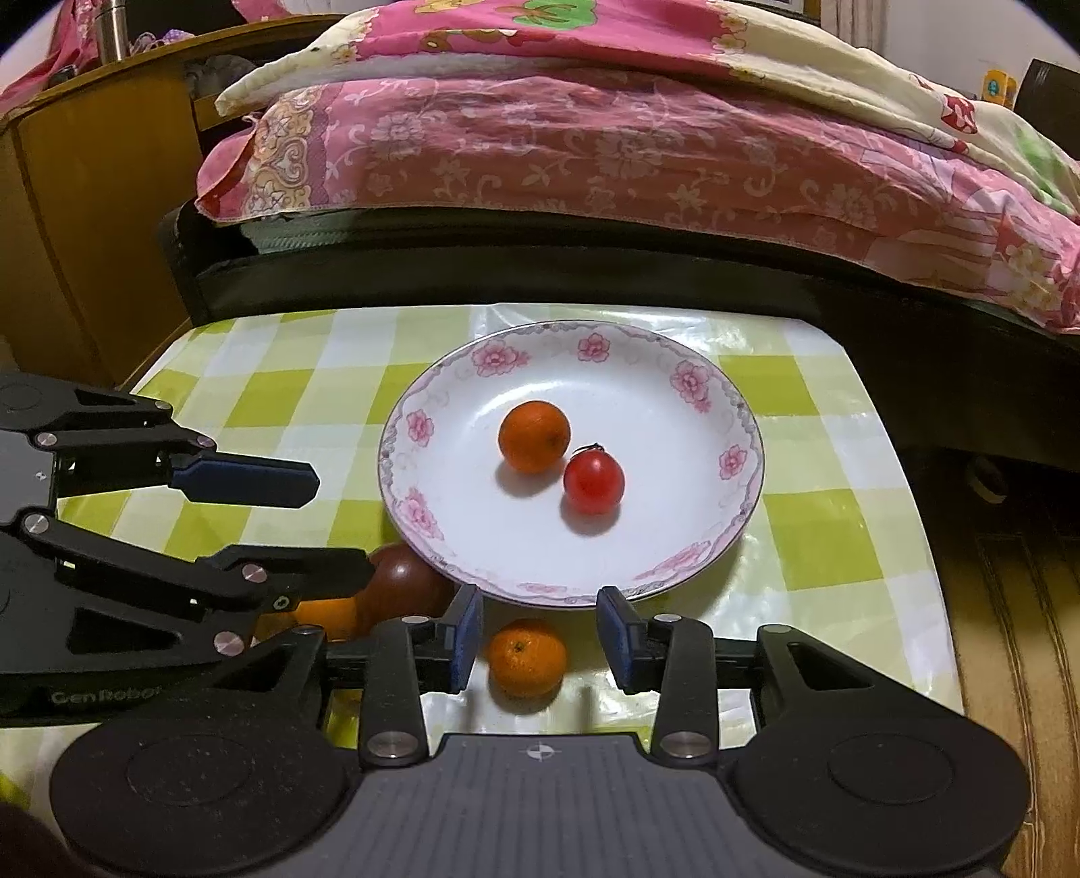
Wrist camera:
The width across the dark red tomato works out to 1.1 in.
Side to side, the width of the orange fruit at column 534, row 434 is about 1.3 in.
